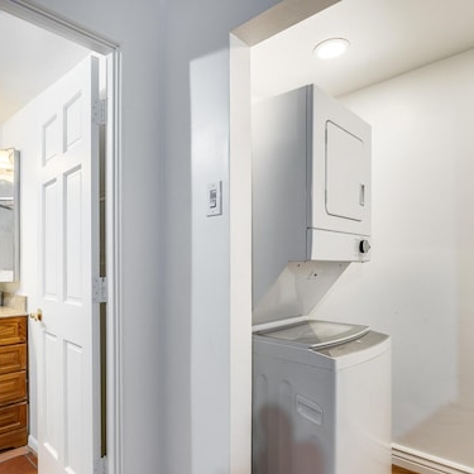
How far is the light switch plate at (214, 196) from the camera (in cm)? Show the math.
Edges: (214, 182), (214, 216)
True size ≈ 13.1 cm
Apparent size = 216 − 182 = 34 px
Focal length ≈ 360 px
Distance = focal length × true size / apparent size = 360 × 13.1 / 34 = 138.7 cm
